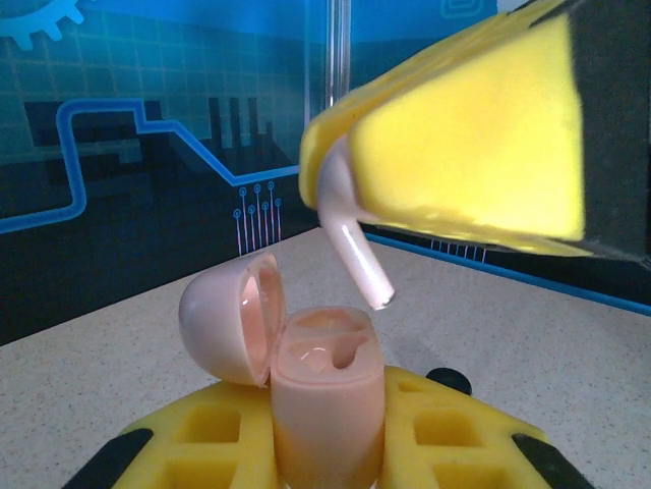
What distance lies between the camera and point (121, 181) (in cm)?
57.6

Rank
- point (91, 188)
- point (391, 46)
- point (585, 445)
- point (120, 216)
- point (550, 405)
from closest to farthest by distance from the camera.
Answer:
point (585, 445) → point (550, 405) → point (91, 188) → point (120, 216) → point (391, 46)

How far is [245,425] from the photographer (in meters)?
0.063

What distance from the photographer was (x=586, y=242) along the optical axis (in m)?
0.066

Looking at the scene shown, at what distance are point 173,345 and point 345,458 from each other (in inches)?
19.37

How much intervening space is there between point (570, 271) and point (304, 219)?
1.778ft

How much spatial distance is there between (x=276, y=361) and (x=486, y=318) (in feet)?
1.872

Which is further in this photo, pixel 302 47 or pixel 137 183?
pixel 302 47

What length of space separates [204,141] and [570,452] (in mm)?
645

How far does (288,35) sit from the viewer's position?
76.3 cm

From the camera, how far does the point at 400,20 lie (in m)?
0.766

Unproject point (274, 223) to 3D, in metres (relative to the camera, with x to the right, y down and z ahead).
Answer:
(-0.109, -0.043, 0.845)

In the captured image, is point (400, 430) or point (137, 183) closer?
point (400, 430)

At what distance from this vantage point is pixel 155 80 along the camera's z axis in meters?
0.583

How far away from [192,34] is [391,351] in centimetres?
55.9

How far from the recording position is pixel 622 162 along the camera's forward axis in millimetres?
69

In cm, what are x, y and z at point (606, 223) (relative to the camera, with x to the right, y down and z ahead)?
(4.9, -0.4, 6.9)

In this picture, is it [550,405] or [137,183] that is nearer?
[550,405]

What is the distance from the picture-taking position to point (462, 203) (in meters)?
0.062

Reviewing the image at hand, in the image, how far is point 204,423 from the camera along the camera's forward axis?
0.069m

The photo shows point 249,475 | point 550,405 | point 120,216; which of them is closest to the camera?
point 249,475

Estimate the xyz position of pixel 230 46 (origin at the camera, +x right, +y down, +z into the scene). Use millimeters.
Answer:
(-162, -336, 669)
